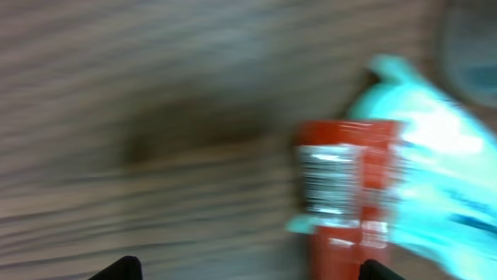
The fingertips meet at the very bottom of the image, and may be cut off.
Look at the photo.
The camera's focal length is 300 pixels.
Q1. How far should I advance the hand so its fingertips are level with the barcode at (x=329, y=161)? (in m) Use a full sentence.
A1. Along the gripper's pointing direction, the barcode at (x=329, y=161) lies ahead of the fingertips by 0.029 m.

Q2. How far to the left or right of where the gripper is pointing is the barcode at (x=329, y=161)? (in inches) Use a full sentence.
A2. The side offset from the fingertips to the barcode at (x=329, y=161) works out to 1.1 in to the right.

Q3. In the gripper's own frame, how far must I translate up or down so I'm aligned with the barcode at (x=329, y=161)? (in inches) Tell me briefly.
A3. Move 1.0 in up.

